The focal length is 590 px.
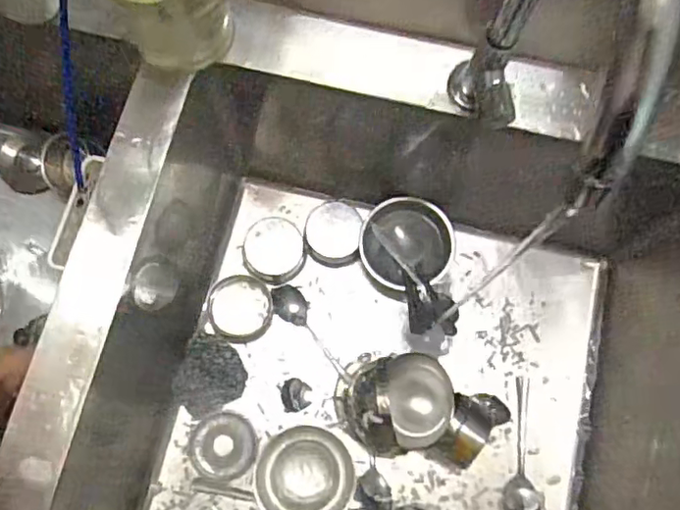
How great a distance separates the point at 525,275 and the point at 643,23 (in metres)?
0.588

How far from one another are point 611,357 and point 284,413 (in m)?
0.402

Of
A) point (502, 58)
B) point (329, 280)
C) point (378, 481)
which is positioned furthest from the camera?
point (329, 280)

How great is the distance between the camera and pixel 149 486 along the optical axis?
68.8 centimetres

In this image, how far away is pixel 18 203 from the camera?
0.774 metres

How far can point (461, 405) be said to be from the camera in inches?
27.01

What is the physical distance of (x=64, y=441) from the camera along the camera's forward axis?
1.504 ft

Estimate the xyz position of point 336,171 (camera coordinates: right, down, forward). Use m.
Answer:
(-0.005, -0.113, 0.799)

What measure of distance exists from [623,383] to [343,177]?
1.392ft

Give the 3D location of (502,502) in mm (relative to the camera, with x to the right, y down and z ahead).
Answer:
(193, 294, 702)

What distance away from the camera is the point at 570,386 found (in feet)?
2.407

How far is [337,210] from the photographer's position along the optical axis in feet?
2.445

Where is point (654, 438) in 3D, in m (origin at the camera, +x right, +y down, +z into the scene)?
(0.307, 0.179, 0.577)

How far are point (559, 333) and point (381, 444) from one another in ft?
0.899

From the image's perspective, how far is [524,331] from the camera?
0.759 m

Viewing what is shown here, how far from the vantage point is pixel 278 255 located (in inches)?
29.82

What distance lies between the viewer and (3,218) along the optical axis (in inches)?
30.38

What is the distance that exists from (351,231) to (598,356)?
34.7 cm

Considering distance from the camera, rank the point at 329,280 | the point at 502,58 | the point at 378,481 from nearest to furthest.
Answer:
1. the point at 502,58
2. the point at 378,481
3. the point at 329,280

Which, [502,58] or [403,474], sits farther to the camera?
[403,474]

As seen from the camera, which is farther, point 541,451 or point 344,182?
point 344,182

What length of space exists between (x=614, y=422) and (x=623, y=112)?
0.548 metres

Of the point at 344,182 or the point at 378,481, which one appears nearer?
the point at 378,481
